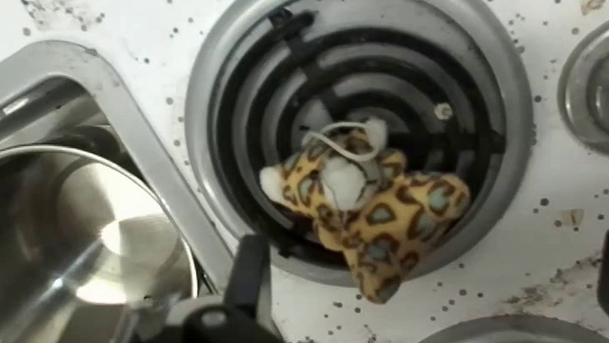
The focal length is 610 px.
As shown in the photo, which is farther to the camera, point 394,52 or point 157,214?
point 157,214

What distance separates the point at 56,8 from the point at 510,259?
0.213m

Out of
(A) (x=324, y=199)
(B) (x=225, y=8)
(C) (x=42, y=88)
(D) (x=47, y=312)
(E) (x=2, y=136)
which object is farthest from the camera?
(D) (x=47, y=312)

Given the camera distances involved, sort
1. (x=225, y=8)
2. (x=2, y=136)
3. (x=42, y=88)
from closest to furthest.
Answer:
(x=225, y=8), (x=42, y=88), (x=2, y=136)

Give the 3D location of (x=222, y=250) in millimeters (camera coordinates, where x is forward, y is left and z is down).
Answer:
(272, 36, 35)

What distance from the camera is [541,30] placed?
0.224 m

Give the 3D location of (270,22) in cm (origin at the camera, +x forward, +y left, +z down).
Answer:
(22.6, 1.2, -5.5)

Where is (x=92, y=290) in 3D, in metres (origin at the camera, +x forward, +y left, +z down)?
(0.347, 0.118, 0.066)

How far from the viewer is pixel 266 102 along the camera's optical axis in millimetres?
237

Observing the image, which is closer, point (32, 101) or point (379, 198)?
point (379, 198)

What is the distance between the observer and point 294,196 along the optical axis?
0.722ft

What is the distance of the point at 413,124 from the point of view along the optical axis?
22.9 cm

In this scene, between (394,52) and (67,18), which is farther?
(67,18)

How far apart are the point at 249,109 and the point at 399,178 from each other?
0.065m

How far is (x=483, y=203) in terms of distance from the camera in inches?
9.39

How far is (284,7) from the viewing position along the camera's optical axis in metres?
0.228

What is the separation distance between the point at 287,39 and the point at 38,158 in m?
0.173

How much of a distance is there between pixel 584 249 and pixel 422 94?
99 mm

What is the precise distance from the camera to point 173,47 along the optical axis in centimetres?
24.8

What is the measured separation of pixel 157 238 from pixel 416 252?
0.178m

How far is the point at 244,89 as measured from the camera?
23.8 cm

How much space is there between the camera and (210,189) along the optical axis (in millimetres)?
255
